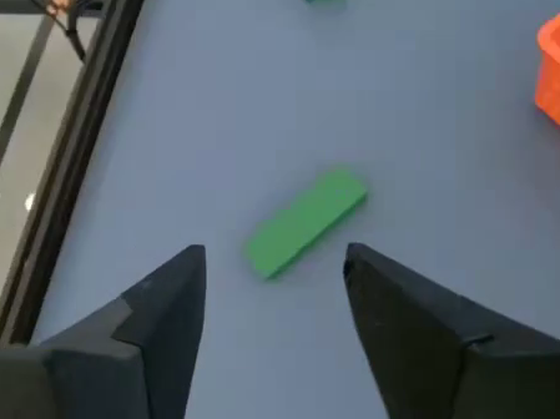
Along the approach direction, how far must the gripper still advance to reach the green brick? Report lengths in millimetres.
109 millimeters or so.
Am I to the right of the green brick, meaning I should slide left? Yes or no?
No.
